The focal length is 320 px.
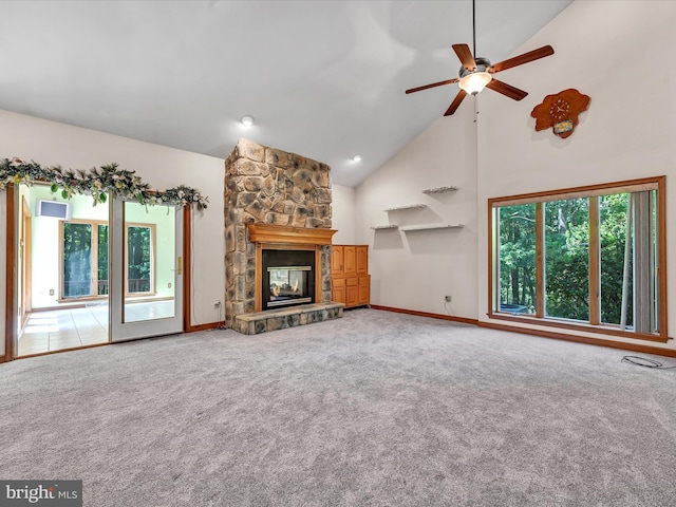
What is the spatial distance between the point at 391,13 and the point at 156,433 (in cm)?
465

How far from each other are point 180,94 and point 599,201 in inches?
222

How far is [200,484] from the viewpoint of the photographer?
1.62 meters

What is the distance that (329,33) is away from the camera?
12.2ft

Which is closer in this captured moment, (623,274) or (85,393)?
(85,393)

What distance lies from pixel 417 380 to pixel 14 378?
3818 mm

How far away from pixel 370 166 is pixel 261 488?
6200mm

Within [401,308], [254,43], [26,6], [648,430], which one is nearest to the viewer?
[648,430]

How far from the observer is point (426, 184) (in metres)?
6.21

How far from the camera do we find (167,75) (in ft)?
11.9

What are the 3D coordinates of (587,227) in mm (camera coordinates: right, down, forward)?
(3463, -359, 4449)

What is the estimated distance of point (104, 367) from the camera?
3377 millimetres

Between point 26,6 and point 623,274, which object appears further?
point 623,274

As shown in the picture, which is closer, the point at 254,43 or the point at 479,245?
the point at 254,43

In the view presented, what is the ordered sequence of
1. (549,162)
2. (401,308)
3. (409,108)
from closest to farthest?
(549,162)
(409,108)
(401,308)

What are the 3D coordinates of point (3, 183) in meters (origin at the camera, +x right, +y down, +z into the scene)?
(-3.64, -0.77, 3.50)

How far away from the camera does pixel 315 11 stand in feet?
11.2

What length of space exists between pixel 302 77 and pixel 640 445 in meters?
4.71

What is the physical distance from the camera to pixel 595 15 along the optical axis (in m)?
4.19

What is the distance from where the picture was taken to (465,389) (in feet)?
9.04

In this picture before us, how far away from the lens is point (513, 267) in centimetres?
514

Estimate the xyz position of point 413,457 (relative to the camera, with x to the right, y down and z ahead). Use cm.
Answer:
(43, 116, 183)

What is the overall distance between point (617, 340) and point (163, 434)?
5.00 meters
